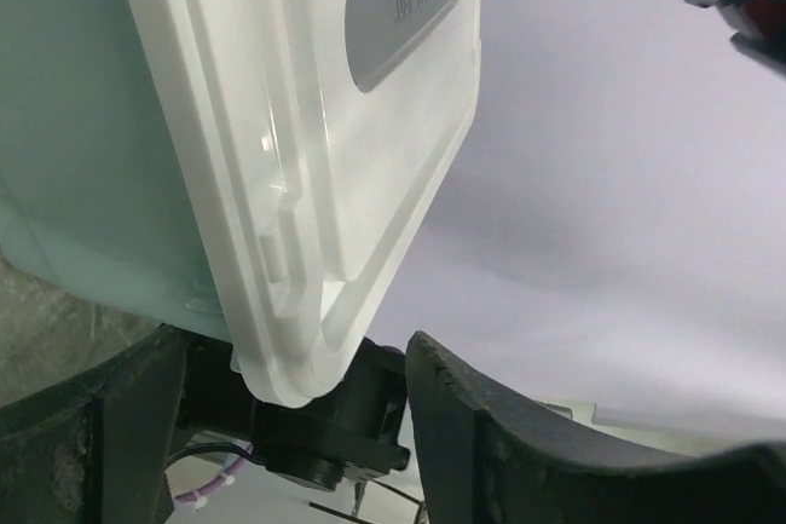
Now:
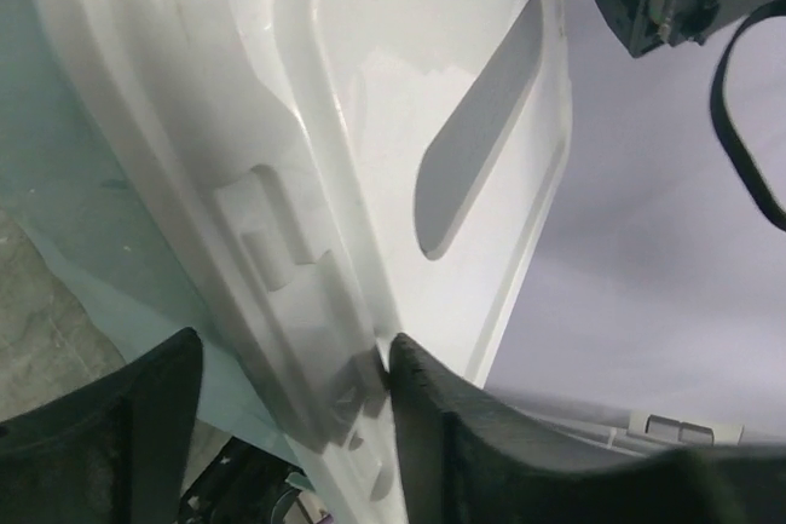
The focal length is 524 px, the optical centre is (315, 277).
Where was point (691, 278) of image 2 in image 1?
[556, 259]
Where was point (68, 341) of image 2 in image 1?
out of view
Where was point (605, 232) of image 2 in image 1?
[486, 214]
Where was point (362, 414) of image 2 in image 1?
moved
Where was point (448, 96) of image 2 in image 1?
out of view
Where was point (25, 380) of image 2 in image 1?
out of view
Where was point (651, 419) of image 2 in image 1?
hidden
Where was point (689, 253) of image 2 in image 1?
[555, 235]
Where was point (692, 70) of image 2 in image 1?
[560, 63]
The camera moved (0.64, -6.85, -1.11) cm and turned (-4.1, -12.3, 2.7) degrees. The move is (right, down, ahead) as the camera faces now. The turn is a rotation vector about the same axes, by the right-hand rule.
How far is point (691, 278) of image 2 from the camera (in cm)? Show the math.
In image 1: (556, 259)
Lens distortion: small
Corrected for the turn = (556, 259) rotated by (4.1, 12.3, -2.7) degrees = (710, 200)
Disparity in y = 200 − 278 = -78 px
Pixels from centre = 200 − 277 = -77 px
Depth = (focal length × move down − pixels from centre × move ahead) / disparity = (524 × (-6.85) − (-77) × (-1.11)) / (-78) = (-3589.4 − 85.47) / (-78) = -3674.87 / (-78) = 47.1 cm
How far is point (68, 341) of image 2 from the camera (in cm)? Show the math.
In image 1: out of view, so can't triangulate
Depth by eye ≈ 23.1 cm
